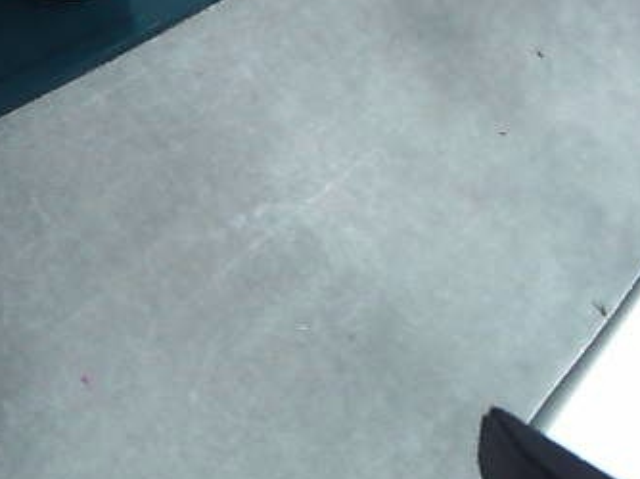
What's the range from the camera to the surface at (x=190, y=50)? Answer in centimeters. roughly 41.9 cm
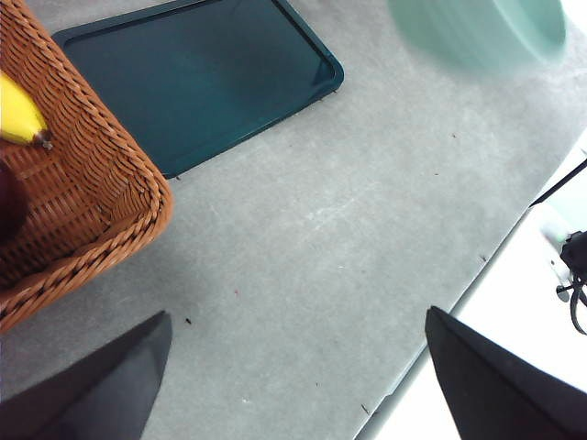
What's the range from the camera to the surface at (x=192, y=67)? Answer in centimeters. roughly 40.7 cm
